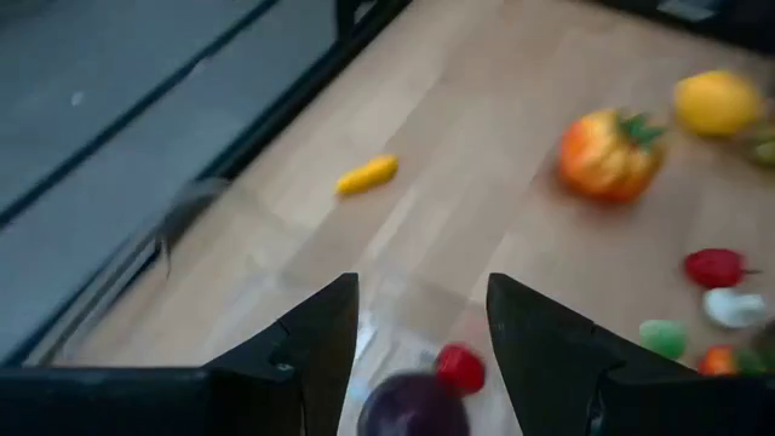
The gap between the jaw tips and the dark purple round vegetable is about 14.2 cm.
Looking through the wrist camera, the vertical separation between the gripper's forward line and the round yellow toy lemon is 3.8 cm up.
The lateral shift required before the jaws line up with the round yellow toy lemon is 29.4 cm to the right.
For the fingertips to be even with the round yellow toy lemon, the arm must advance 28.2 cm.
